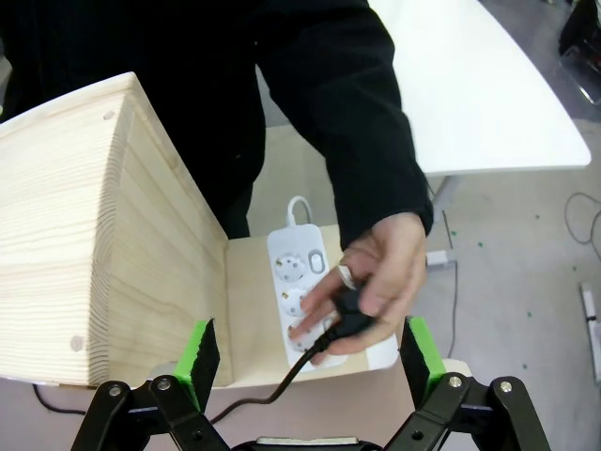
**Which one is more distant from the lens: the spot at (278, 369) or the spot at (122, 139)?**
spot at (278, 369)

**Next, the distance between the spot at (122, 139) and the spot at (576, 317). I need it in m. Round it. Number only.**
1.9

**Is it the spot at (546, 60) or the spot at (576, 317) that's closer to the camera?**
spot at (576, 317)

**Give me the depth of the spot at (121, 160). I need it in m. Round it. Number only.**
0.2

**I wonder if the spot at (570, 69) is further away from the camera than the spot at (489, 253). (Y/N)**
Y

